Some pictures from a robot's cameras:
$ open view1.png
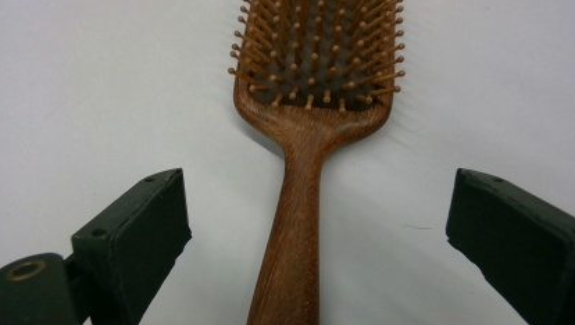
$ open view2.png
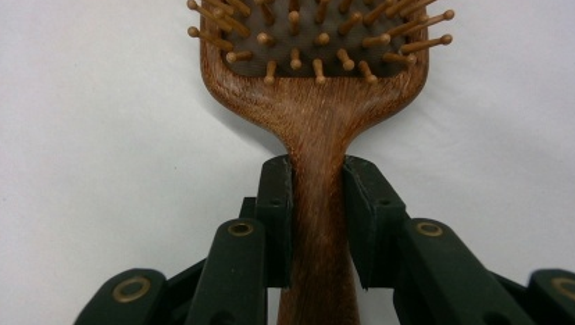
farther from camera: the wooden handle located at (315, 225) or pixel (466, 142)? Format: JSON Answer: {"answer": "pixel (466, 142)"}
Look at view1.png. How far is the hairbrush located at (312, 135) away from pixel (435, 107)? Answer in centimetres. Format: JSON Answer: {"answer_cm": 7.4}
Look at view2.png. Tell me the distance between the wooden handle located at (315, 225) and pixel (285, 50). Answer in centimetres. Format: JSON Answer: {"answer_cm": 5.4}
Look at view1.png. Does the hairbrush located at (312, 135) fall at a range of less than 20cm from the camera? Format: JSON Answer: {"answer": true}
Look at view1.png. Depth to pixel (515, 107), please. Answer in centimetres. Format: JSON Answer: {"answer_cm": 16.4}
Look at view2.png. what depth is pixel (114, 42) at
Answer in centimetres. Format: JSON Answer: {"answer_cm": 12.7}
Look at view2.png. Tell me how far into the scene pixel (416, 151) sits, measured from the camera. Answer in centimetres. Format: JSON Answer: {"answer_cm": 11.8}
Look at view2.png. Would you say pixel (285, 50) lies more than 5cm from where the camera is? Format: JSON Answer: {"answer": true}
